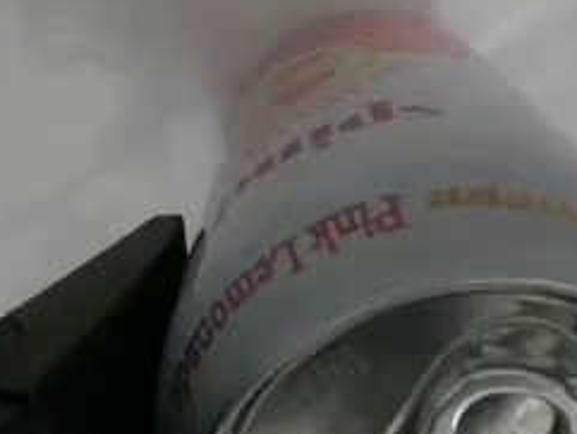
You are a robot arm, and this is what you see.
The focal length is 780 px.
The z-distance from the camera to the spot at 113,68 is 17 cm.
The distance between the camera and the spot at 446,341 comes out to 7 cm.
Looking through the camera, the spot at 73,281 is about 9 cm away.
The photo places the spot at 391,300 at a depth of 7 cm.
